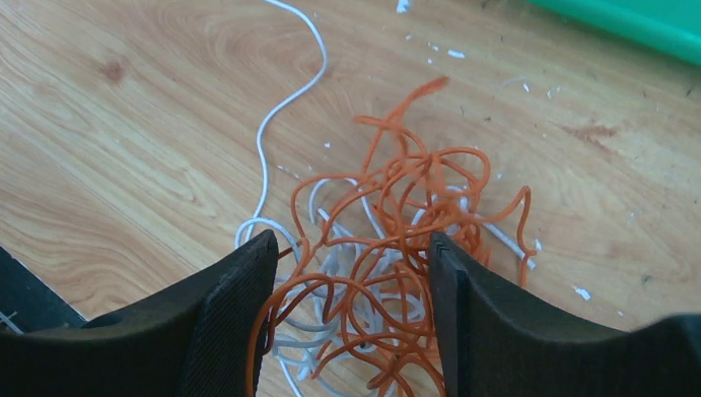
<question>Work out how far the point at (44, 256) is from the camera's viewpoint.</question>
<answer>24.3 centimetres</answer>
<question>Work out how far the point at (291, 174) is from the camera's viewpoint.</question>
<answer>22.0 centimetres</answer>
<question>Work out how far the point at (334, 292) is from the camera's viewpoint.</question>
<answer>20.0 centimetres</answer>
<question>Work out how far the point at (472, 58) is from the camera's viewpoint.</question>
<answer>21.1 centimetres</answer>
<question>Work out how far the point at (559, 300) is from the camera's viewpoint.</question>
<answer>17.9 centimetres</answer>
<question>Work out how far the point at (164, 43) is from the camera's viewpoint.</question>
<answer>25.7 centimetres</answer>
